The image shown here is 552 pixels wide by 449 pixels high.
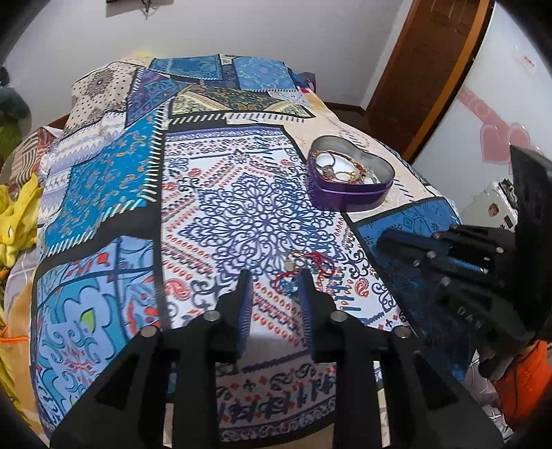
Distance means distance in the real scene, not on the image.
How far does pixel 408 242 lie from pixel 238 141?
8.94 inches

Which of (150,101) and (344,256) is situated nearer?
(344,256)

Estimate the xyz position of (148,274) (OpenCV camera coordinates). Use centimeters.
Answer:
(-8.1, 3.3, 11.4)

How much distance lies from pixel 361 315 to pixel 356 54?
2082 millimetres

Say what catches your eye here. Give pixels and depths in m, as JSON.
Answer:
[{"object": "bedspread", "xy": [242, 207], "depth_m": 0.193}]

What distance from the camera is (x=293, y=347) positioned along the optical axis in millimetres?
114

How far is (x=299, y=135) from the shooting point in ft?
0.950

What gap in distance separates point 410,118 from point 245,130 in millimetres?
1874

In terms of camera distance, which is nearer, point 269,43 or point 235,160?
point 235,160

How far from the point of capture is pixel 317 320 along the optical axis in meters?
0.078

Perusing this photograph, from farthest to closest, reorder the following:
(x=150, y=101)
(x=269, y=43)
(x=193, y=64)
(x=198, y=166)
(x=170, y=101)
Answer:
1. (x=269, y=43)
2. (x=193, y=64)
3. (x=150, y=101)
4. (x=170, y=101)
5. (x=198, y=166)

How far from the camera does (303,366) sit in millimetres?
107

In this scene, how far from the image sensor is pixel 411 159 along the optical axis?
3.520 feet

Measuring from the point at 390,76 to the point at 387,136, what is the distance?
0.640 meters

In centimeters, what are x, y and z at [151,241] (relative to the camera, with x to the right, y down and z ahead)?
(-9.1, 1.4, 13.6)

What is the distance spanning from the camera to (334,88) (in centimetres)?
164.6

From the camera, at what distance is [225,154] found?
240mm

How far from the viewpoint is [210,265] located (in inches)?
5.42
